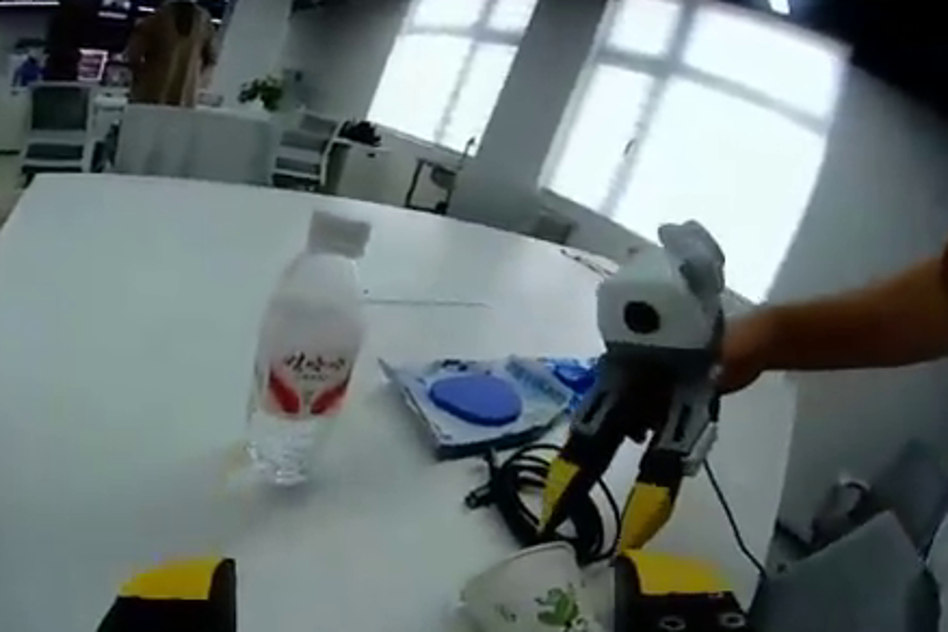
<question>How wide is the bottle, so I know how far to open the claw? [inches]</question>
<answer>2.1 in.</answer>
<question>I'd like the distance from the camera to the matt white cap at pixel (334, 234). [inches]</question>
<answer>8.6 in.</answer>
<question>What is the depth value of the bottle? [inches]</question>
<answer>9.1 in.</answer>
